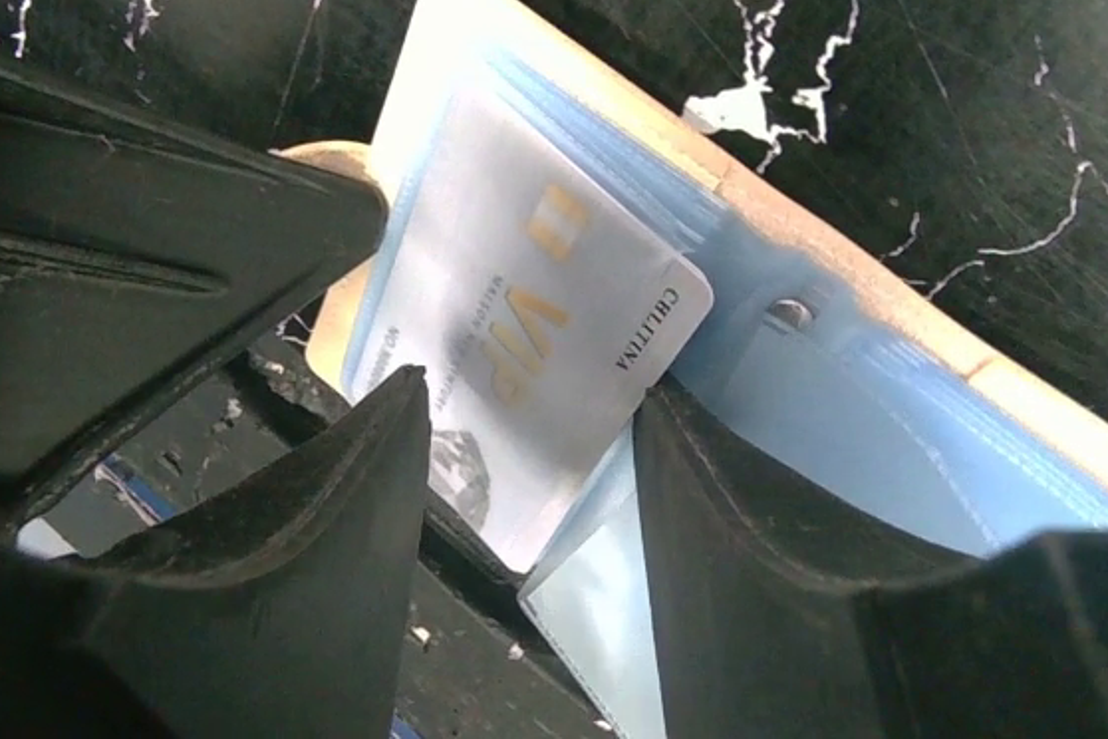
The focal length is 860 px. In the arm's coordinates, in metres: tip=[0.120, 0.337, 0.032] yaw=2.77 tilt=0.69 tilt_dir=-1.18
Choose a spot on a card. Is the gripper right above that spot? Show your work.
Card: at (549, 283)
Going straight down, the gripper lands at: (536, 374)
Offset right in the image ≈ 0.002 m
Offset up in the image ≈ 0.017 m
Image right, in the arm's axes = (cos(yaw), sin(yaw)) = (cos(2.77), sin(2.77)) = (-0.932, 0.363)
Image up, in the arm's axes = (-sin(yaw), cos(yaw)) = (-0.363, -0.932)
Move = offset right × image right + offset up × image up = 0.002 × (-0.932, 0.363) + 0.017 × (-0.363, -0.932) = (-0.008, -0.015) m
Goal = tip + move = (0.120, 0.337) + (-0.008, -0.015) = (0.112, 0.322) m
Distance to move = √((-0.008)² + (-0.015)²) = 0.017 m
Lined up (within 0.02 m)? 0.017 < 0.02, so yes
